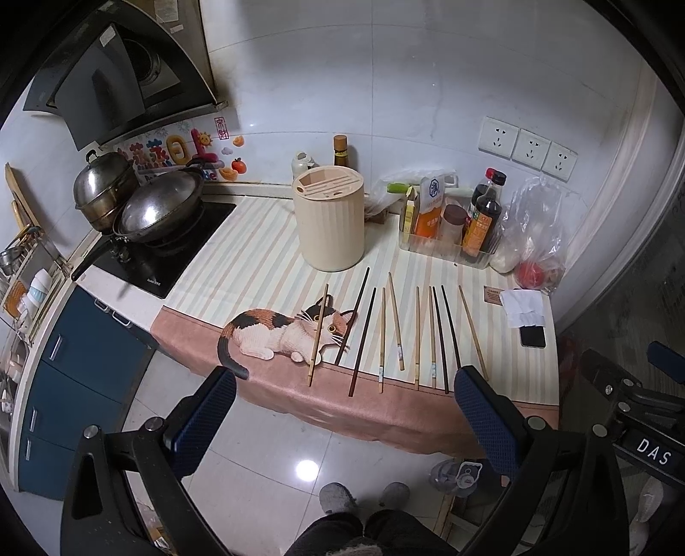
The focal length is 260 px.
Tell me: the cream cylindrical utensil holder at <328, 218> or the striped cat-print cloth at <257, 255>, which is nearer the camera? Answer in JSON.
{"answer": "cream cylindrical utensil holder"}

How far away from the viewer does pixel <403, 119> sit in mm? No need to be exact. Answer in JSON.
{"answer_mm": 503}

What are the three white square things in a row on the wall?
They are electrical wall sockets.

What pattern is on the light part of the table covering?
Pastel stripes

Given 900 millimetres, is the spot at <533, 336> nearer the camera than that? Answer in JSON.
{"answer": true}

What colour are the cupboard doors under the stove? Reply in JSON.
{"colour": "blue"}

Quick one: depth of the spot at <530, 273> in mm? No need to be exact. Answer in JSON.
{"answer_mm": 532}

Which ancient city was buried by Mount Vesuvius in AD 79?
Pompeii was buried when Mount Vesuvius erupted in AD 79.

